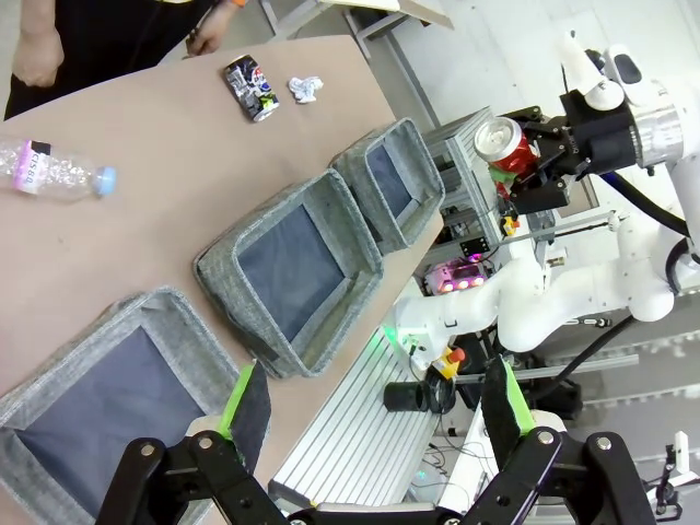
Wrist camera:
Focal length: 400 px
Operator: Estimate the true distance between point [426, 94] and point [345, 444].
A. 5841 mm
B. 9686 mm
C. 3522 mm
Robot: C
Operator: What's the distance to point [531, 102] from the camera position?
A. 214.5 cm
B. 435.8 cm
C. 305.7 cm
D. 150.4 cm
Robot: C
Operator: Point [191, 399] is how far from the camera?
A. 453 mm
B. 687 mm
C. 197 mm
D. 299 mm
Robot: A
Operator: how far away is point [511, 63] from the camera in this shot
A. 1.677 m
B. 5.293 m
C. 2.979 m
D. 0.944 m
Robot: C
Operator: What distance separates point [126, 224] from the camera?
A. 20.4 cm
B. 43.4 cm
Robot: B
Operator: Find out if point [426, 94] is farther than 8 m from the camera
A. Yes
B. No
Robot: B
